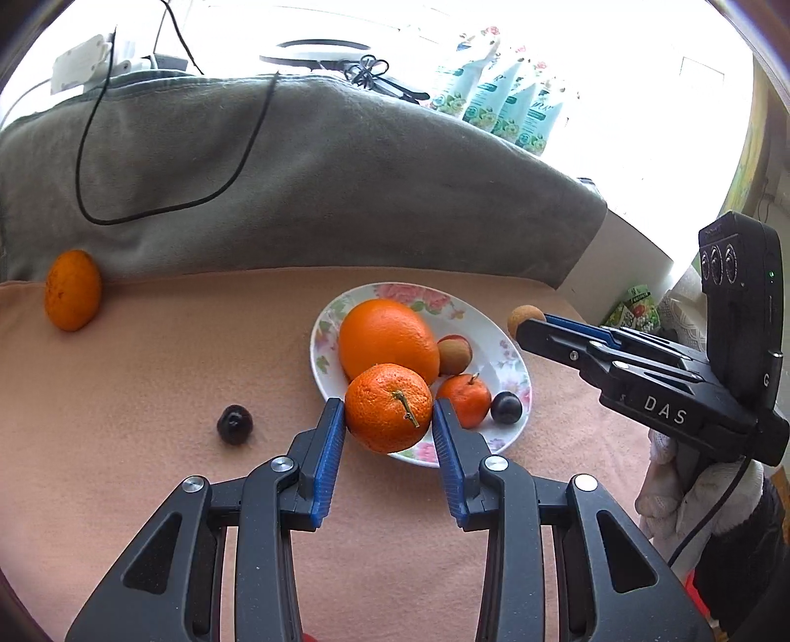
If depth is the z coordinate along the optical axis, pointing away from the lens, is the depth of the tangerine at 389,407 lower than that of the reddish fruit at 453,352?
(A) no
(B) yes
B
Would moving the brown fruit at 523,316 a bit to the right, as the camera sees it, bring it sideways closer to the tangerine at 389,407?
(A) no
(B) yes
A
If this image were a map with north pointing down, which of the dark plum at 235,424 or the brown fruit at 523,316 would lie further north?
(A) the dark plum
(B) the brown fruit
A
If this photo were mirrored horizontally, which would appear on the right, the dark plum at 235,424 or the tangerine at 389,407?
(A) the dark plum
(B) the tangerine
A
Which direction word would mislead someone about where the reddish fruit at 453,352 is relative to the dark plum at 235,424, right or left?
(A) right
(B) left
B
